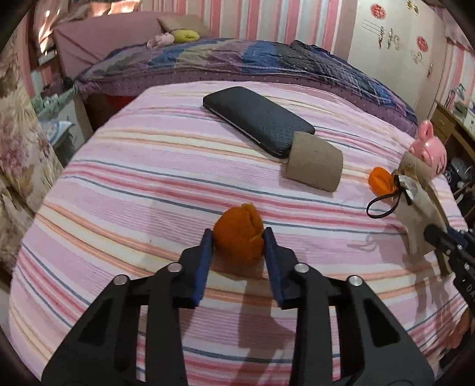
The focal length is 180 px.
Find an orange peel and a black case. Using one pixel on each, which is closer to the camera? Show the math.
Orange peel: at (240, 236), depth ≈ 10.7 cm
Black case: at (258, 120), depth ≈ 21.1 cm
Depths: 10.7 < 21.1
Closer to the camera: orange peel
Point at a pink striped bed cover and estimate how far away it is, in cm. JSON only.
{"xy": [148, 166], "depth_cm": 16.9}
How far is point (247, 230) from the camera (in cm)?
10.8
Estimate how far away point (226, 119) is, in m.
0.222
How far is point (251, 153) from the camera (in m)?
0.192
